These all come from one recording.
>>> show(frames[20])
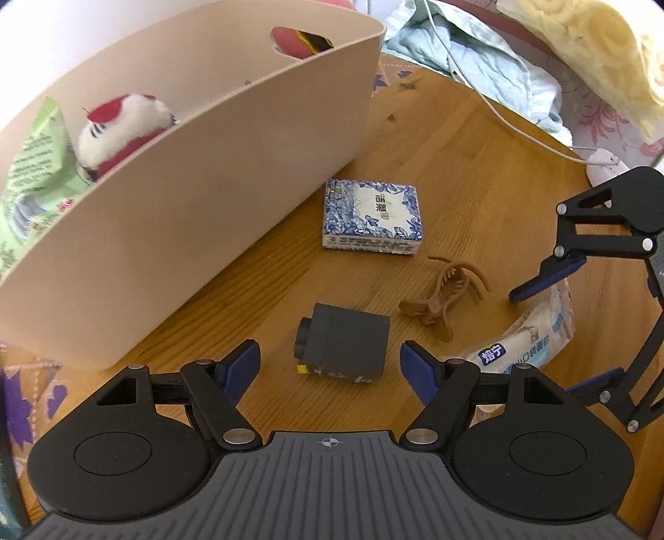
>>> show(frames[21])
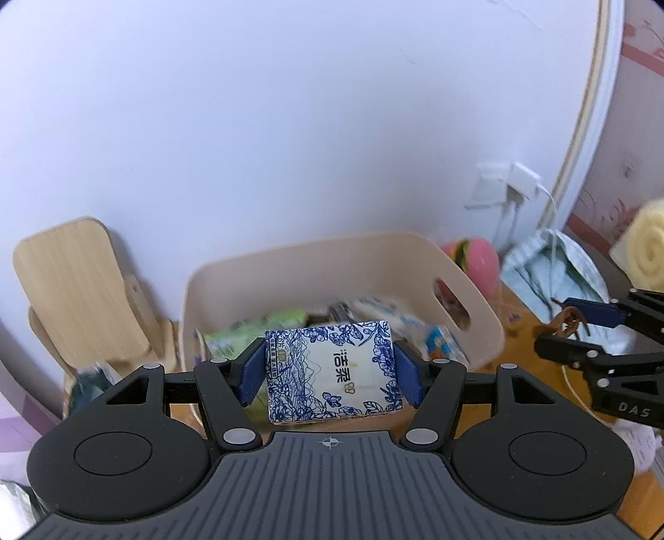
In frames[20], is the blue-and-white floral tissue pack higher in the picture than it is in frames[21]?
Yes

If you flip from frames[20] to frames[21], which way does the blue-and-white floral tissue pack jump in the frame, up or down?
Down

